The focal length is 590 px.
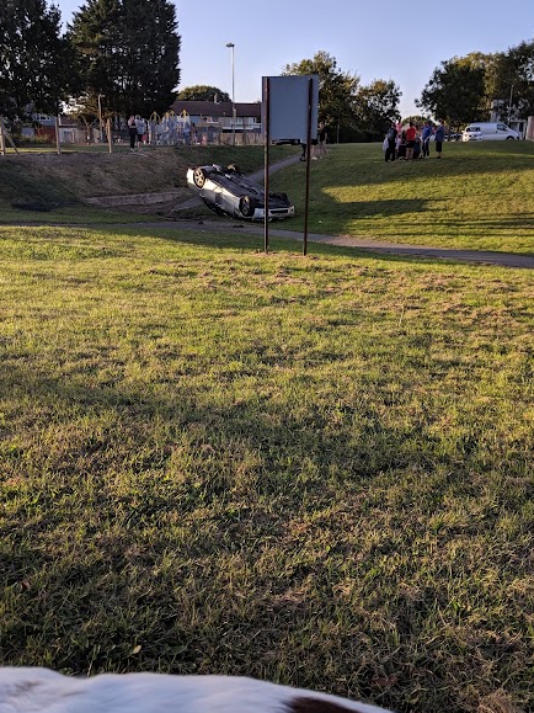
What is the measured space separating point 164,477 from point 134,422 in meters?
0.72

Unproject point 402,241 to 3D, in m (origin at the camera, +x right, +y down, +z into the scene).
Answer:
(3.69, -3.10, 16.10)

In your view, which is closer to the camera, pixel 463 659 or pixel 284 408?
pixel 463 659

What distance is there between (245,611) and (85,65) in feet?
190

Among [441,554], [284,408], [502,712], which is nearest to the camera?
[502,712]

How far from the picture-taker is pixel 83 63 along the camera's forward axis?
51163mm

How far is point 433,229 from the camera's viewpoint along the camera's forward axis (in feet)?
56.9

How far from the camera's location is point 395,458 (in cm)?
347

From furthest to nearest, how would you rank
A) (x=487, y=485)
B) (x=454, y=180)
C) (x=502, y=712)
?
(x=454, y=180), (x=487, y=485), (x=502, y=712)

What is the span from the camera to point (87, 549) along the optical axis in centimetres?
263

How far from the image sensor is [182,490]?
10.2 ft

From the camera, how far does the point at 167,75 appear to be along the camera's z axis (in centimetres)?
5636

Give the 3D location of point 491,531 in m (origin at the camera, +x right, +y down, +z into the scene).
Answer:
(1.07, 0.84, 2.81)

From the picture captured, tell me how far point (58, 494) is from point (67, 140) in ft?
187

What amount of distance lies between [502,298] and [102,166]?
23799 millimetres

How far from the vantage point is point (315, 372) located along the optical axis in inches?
191

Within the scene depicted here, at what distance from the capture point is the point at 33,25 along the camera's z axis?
34127mm

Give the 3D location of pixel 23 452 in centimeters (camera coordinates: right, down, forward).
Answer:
(-141, 56, 344)

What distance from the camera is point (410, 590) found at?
2.43 meters

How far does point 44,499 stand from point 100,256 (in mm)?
8258

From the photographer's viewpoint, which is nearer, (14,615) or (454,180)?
(14,615)

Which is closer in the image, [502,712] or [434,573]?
[502,712]

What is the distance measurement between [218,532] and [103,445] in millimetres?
1132
